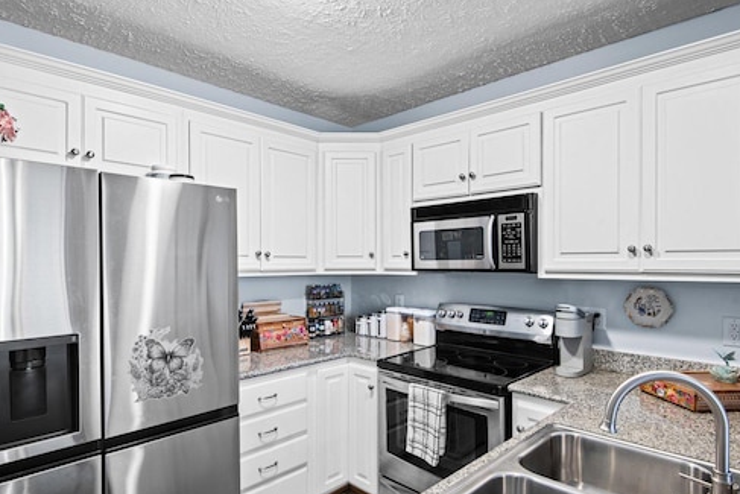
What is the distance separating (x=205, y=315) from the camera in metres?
1.83

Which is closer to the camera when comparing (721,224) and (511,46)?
(721,224)

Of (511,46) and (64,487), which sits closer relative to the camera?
(64,487)

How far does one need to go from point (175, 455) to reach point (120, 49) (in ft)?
6.60

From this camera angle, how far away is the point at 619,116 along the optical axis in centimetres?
202

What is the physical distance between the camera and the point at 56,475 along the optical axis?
1.44 meters

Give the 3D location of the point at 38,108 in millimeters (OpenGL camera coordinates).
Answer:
(-1386, 575, -1885)

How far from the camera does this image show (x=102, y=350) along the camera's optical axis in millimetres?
1549

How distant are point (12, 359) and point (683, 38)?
2.99 meters

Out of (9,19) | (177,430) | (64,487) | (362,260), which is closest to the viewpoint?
(64,487)

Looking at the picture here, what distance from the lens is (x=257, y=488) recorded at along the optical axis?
2.24 metres

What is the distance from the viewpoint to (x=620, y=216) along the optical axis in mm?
2005

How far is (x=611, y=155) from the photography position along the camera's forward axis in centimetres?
204

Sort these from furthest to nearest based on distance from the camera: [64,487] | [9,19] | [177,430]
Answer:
[9,19] > [177,430] > [64,487]

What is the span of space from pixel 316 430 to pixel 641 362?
67.7 inches

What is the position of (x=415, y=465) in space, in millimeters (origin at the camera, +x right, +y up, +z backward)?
(235, -1140, -2286)

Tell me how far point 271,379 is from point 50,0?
6.38ft

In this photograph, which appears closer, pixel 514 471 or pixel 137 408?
pixel 514 471

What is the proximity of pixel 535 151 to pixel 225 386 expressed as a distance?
185cm

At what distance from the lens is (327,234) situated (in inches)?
118

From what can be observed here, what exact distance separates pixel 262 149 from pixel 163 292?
4.15 ft

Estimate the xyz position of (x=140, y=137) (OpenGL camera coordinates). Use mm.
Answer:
(-1124, 532, -2206)

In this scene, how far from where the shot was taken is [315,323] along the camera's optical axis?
3.20 metres
